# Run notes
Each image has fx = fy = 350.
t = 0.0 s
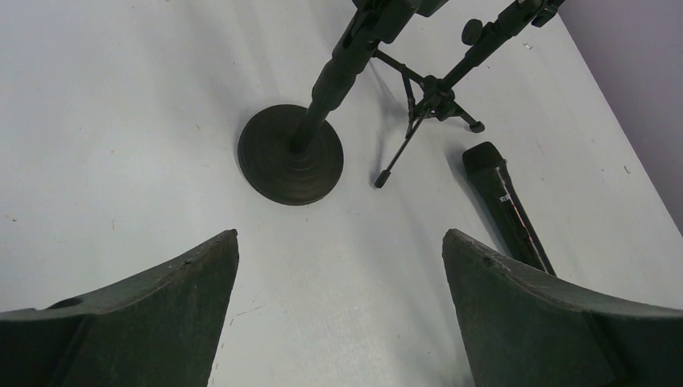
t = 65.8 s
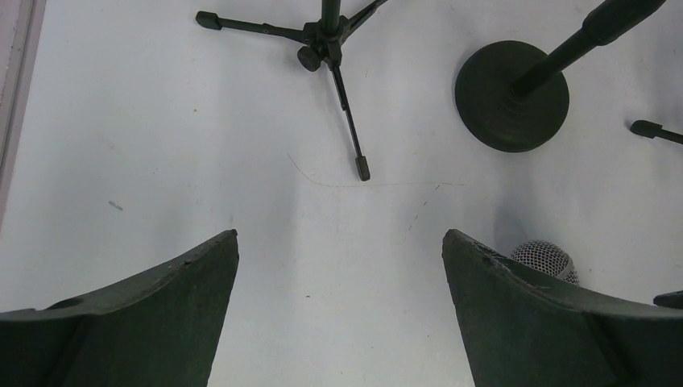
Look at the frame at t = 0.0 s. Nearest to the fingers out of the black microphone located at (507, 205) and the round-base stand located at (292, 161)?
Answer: Closer one's the round-base stand.
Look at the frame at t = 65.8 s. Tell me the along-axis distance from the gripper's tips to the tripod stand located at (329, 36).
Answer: Approximately 0.200 meters.
